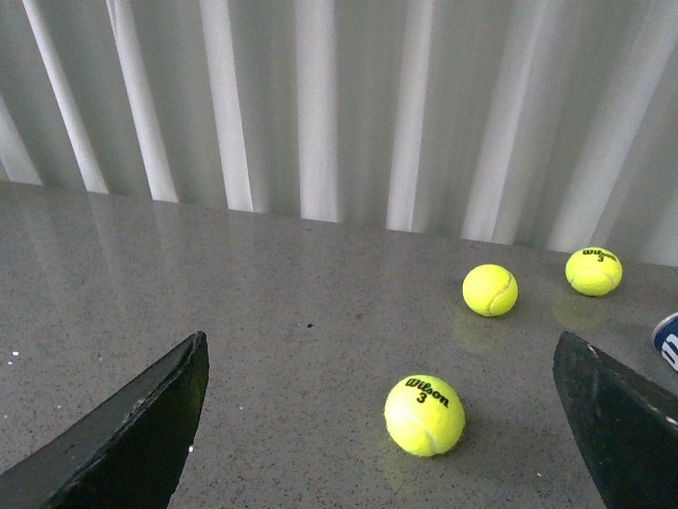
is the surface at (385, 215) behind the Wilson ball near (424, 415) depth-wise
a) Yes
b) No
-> a
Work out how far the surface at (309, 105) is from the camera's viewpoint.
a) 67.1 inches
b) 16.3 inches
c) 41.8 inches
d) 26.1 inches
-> d
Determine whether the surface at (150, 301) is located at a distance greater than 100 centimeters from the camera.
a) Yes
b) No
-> b
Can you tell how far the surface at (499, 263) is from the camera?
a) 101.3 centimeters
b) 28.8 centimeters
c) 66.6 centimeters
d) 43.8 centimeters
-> c
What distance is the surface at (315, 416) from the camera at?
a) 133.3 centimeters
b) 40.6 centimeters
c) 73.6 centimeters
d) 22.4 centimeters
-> b
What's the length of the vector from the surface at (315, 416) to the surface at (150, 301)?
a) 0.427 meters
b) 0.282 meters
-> b
